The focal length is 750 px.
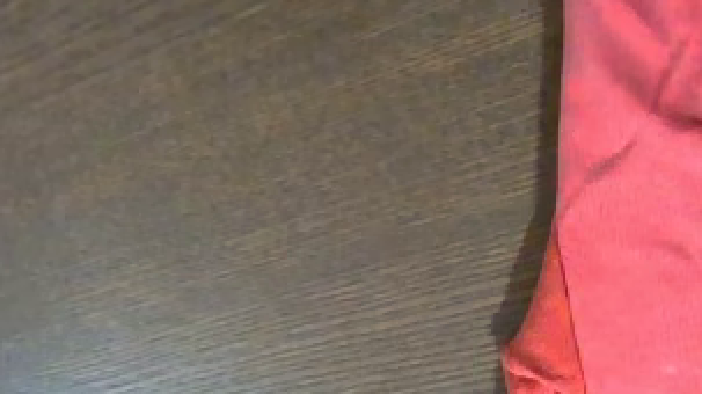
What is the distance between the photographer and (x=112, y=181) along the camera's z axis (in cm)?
25.0

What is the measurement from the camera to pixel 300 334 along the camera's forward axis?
0.792ft

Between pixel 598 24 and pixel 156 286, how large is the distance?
161mm

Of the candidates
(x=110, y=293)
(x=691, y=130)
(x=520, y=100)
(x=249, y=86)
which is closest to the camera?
(x=691, y=130)

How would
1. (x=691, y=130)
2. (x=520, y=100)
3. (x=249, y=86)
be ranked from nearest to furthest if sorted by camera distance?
1. (x=691, y=130)
2. (x=520, y=100)
3. (x=249, y=86)

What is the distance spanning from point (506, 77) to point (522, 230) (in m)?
0.043

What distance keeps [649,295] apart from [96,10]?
18.5 cm

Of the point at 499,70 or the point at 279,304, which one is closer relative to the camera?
the point at 499,70

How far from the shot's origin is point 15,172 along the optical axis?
0.261 metres

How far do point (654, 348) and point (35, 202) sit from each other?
0.204 m

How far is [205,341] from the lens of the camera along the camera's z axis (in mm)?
252

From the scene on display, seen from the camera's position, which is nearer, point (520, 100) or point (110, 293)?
point (520, 100)

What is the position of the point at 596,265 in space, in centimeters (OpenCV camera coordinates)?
(6.5, 1.8, 19.9)

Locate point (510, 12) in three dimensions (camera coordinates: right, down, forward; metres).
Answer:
(0.043, -0.049, 0.202)

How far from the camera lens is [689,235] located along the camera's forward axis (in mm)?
192

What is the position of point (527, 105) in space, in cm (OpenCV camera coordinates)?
(4.8, -2.5, 20.6)

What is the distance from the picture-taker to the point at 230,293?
24.6 centimetres

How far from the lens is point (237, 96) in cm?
23.1

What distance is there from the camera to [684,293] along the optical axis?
196 mm

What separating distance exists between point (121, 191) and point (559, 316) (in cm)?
14.5

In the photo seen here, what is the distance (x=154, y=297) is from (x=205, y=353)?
0.084 ft

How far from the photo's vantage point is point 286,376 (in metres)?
0.246

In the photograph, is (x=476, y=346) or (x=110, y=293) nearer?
(x=476, y=346)
